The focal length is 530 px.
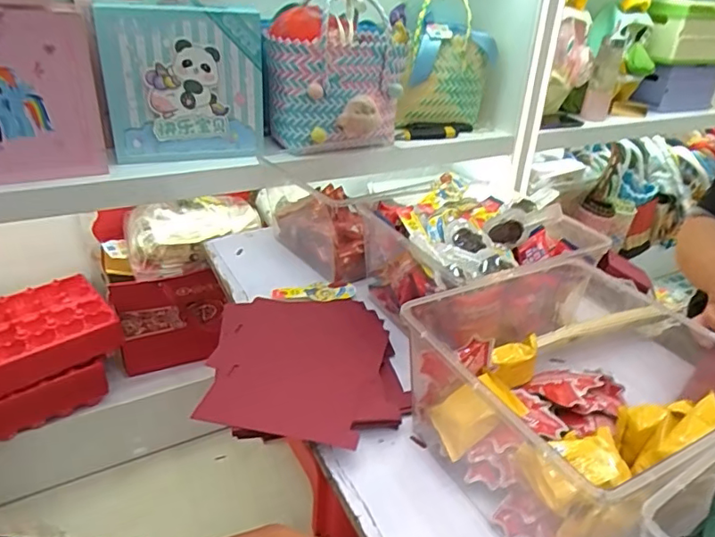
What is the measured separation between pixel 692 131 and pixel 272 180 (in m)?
1.406

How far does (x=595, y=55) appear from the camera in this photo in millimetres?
1357

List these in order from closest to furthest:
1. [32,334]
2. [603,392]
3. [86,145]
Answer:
1. [603,392]
2. [86,145]
3. [32,334]

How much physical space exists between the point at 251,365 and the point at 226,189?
0.435 metres

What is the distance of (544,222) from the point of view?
28.21 inches

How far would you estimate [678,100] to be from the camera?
152.1 cm

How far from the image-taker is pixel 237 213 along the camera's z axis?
1080mm

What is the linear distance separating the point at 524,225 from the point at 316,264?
333 mm

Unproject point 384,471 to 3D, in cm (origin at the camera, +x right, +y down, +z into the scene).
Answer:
(2.7, 19.9, 52.9)

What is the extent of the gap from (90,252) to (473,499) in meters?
0.942

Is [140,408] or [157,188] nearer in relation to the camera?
[157,188]

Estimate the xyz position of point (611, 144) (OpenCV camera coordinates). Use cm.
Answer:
(72.1, -35.1, 147.6)

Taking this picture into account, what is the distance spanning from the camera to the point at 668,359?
0.706m

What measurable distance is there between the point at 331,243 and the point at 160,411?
0.543 m

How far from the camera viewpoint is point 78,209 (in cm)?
87.6

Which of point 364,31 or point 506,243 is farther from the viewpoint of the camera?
point 364,31

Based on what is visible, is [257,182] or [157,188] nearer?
[157,188]

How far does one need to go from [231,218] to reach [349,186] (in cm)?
24.5

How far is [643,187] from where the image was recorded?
154.6 centimetres

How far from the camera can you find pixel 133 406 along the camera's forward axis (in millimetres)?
1076

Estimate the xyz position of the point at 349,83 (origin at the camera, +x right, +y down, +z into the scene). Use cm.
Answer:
(-1.3, -33.4, 95.9)

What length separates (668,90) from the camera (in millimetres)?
1477

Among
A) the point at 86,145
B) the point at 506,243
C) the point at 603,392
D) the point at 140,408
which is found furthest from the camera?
the point at 140,408
